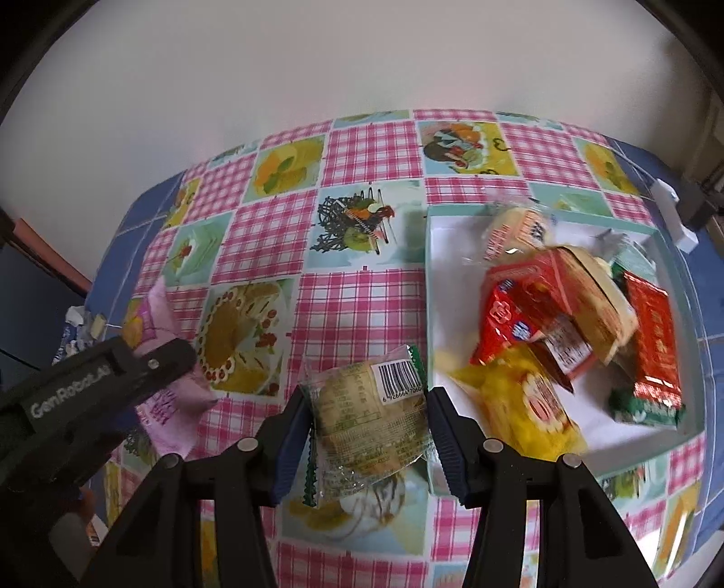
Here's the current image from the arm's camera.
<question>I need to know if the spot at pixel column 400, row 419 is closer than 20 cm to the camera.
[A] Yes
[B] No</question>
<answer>A</answer>
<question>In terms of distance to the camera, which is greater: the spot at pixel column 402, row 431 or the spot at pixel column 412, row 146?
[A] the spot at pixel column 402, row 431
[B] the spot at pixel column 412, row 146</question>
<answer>B</answer>
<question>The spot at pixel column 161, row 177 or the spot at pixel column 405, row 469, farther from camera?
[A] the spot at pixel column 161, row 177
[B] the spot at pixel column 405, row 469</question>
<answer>A</answer>
